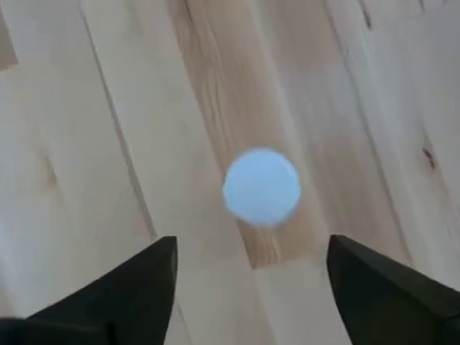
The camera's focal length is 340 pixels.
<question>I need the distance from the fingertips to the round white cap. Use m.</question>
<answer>0.02</answer>
